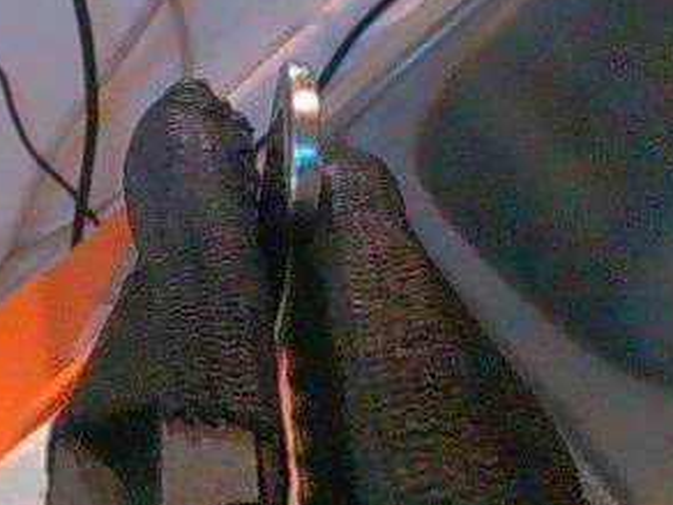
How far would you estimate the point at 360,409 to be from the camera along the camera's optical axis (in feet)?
0.215

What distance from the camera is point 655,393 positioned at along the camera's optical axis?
8.03 inches

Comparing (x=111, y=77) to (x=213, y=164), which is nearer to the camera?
(x=213, y=164)

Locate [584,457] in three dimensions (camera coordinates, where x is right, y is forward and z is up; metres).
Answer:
(0.049, 0.203, -0.041)

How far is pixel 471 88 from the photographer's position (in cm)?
44.7

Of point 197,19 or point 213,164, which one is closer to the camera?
point 213,164

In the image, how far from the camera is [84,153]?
48.5cm

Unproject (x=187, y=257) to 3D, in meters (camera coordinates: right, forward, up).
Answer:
(-0.012, 0.074, 0.000)

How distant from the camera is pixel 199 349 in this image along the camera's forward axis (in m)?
0.066

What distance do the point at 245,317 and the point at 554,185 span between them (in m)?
0.389

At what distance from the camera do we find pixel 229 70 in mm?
539

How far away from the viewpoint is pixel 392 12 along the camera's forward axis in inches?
21.05

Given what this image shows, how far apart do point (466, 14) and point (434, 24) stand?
19 mm

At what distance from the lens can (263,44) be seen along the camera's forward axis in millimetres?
538

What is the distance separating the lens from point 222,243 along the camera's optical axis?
7.7 cm

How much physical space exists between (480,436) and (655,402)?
0.482 feet

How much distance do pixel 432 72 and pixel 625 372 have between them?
26.4 centimetres

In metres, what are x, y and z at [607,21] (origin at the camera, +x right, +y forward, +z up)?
(0.131, 0.468, 0.113)

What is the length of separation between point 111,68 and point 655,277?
288 mm

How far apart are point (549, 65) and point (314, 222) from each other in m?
0.401

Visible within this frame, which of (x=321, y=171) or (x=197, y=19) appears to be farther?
(x=197, y=19)
